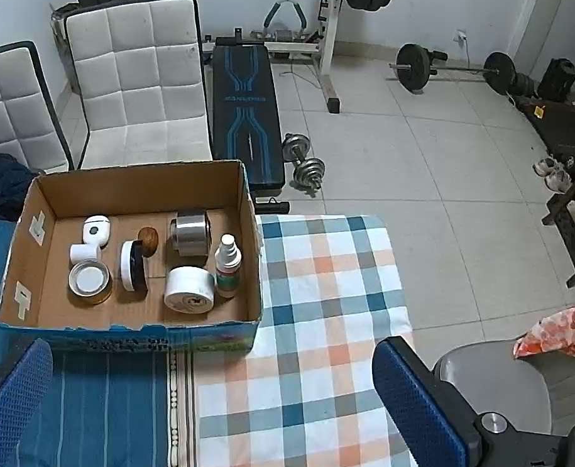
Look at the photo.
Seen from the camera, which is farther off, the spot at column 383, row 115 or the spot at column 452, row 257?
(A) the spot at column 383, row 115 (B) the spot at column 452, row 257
(A) the spot at column 383, row 115
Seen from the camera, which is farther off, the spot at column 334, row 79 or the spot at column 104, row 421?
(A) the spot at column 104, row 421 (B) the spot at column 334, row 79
(B) the spot at column 334, row 79
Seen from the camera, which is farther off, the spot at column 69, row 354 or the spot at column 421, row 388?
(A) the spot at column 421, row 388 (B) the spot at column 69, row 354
(B) the spot at column 69, row 354
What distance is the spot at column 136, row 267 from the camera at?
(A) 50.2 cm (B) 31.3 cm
(A) 50.2 cm
